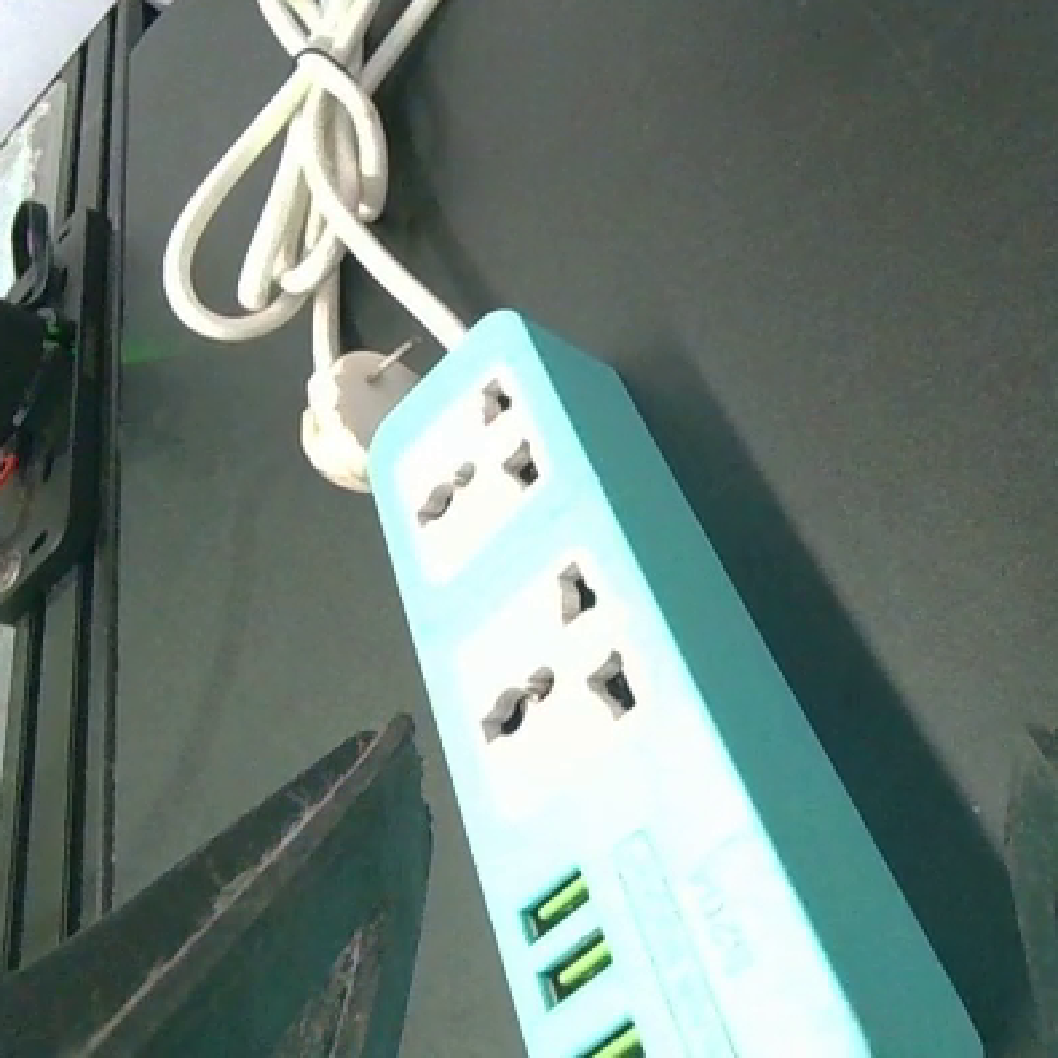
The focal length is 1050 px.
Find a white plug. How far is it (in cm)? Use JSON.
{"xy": [357, 389], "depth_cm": 24.2}
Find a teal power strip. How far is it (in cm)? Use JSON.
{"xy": [695, 898], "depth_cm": 13.5}
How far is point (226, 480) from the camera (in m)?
0.319
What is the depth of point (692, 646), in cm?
15.7
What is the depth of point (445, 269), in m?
0.287
